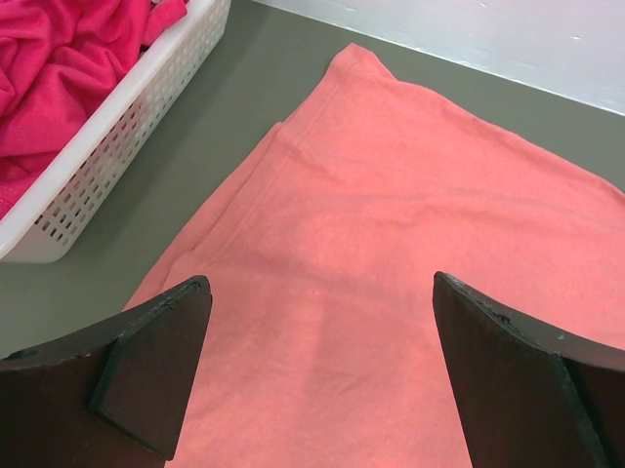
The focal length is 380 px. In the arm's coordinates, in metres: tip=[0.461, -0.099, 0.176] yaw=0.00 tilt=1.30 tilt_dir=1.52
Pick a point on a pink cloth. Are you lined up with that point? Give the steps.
Pink cloth: at (383, 187)
Going straight down, the gripper lands at: (290, 342)
Offset right in the picture ≈ 0.078 m
Offset up in the picture ≈ 0.136 m
Picture right, in the arm's axes = (cos(yaw), sin(yaw)) = (cos(0.00), sin(0.00)) = (1.000, 0.000)
Picture up, in the arm's axes = (-sin(yaw), cos(yaw)) = (0.000, 1.000)
Move = offset right · picture right + offset up · picture up = 0.078 · (1.000, 0.000) + 0.136 · (0.000, 1.000) = (0.078, 0.136) m
Goal = tip + move = (0.461, -0.099) + (0.078, 0.136) = (0.539, 0.037) m
Distance to move = √(0.078² + 0.136²) = 0.157 m
Lined up (within 0.02 m)? 0.157 ≥ 0.02, so no
